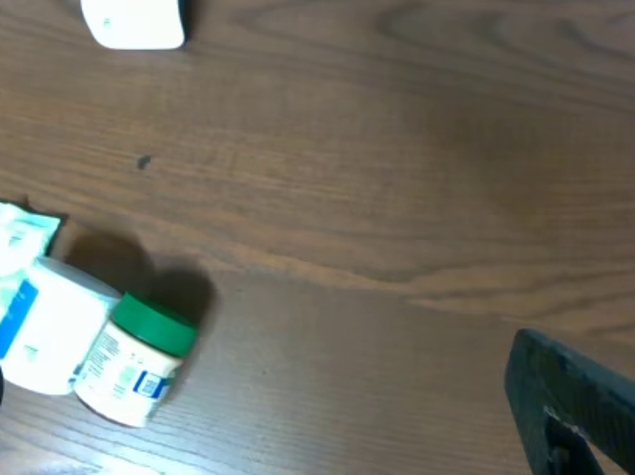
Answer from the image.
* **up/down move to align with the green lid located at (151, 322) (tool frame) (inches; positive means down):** 6.8
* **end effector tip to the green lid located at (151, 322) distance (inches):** 11.7
